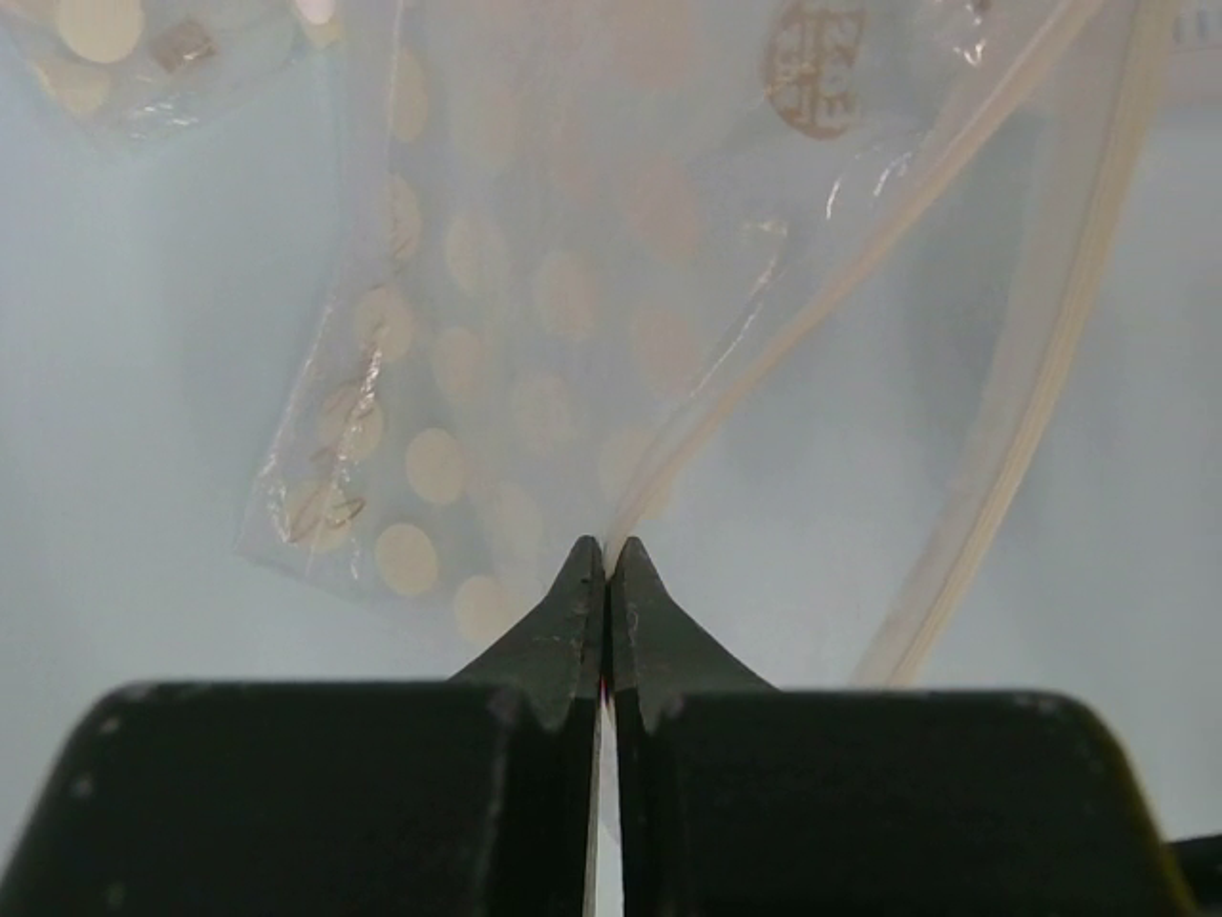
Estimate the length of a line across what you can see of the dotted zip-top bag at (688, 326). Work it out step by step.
Actual size ≈ 29.7 cm
Endpoints: (327, 308), (1071, 346)
Size in pixels = √((1071 − 327)² + (346 − 308)²) = 745 px
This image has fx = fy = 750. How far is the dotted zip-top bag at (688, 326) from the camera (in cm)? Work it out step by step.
Depth = focal length × actual size / size in pixels = 750 × 29.7 / 745 = 29.9 cm
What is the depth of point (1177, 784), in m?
0.314
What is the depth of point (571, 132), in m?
0.286
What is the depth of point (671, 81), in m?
0.282
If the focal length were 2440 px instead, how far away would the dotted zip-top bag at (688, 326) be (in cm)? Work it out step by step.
Depth = focal length × actual size / size in pixels = 2440 × 29.7 / 745 = 97.3 cm
